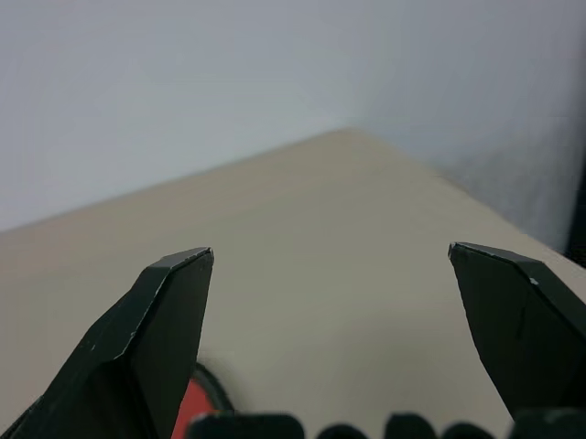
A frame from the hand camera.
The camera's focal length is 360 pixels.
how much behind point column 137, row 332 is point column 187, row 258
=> approximately 2.6 cm
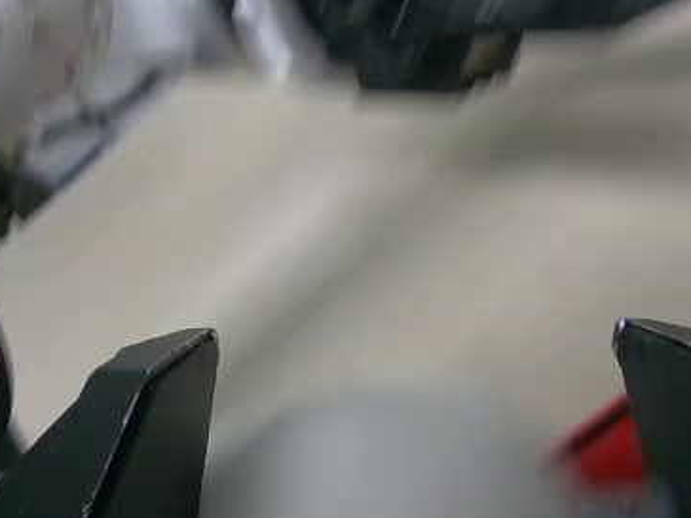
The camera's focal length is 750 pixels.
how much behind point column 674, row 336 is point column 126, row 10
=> approximately 13.2 cm
